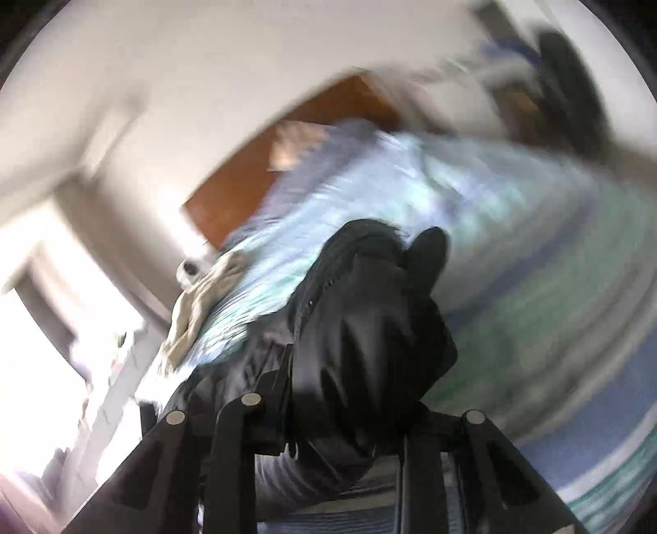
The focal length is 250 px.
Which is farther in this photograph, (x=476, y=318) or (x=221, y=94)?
(x=221, y=94)

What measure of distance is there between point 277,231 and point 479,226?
1.01 meters

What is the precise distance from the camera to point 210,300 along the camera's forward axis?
87.3 centimetres

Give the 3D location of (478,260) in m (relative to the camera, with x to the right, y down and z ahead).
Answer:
(0.201, -0.029, 0.284)

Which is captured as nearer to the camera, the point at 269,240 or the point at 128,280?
the point at 269,240

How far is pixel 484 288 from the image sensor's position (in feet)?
0.82

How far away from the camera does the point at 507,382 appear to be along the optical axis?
0.16 metres

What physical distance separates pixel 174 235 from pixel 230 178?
0.84 metres

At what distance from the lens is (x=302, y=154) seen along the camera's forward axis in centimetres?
146.6

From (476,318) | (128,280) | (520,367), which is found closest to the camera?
(520,367)

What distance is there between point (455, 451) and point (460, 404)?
14.5 cm

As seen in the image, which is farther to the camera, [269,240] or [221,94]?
[221,94]

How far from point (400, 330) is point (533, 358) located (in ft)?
0.59

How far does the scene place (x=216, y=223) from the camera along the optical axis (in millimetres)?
1829

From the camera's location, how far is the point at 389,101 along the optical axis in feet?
4.45

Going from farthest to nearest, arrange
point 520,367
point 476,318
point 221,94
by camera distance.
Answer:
point 221,94 > point 476,318 > point 520,367

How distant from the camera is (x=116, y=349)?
71.25 inches

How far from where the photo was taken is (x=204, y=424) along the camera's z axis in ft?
0.22

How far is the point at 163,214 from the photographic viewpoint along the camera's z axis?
6.210ft

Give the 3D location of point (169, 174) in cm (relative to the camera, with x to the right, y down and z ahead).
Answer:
(-130.1, -91.6, 169.5)

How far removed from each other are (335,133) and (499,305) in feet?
4.77

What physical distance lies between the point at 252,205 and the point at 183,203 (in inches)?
27.35

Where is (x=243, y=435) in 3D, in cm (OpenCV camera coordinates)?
(-2.3, 4.4, 6.0)
